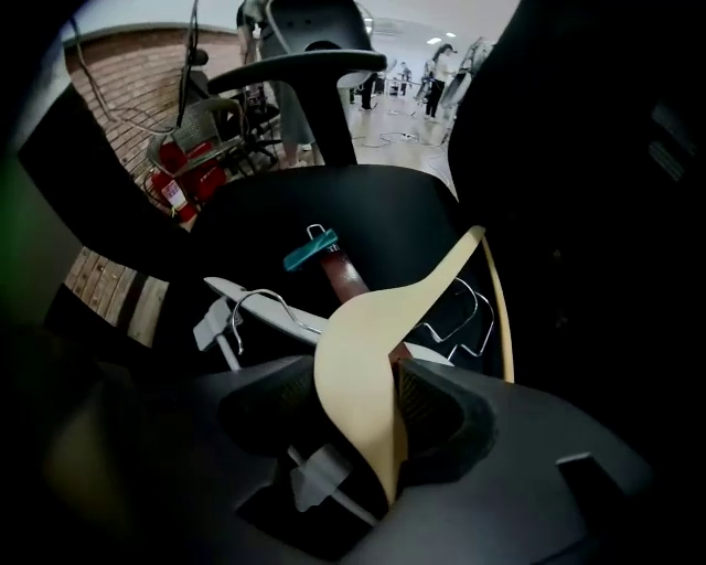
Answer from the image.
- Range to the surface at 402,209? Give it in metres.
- ~0.222 m.
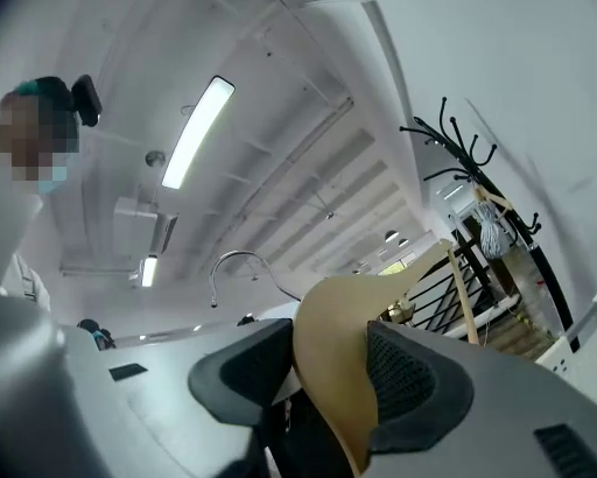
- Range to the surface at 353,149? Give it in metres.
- ~3.142 m.
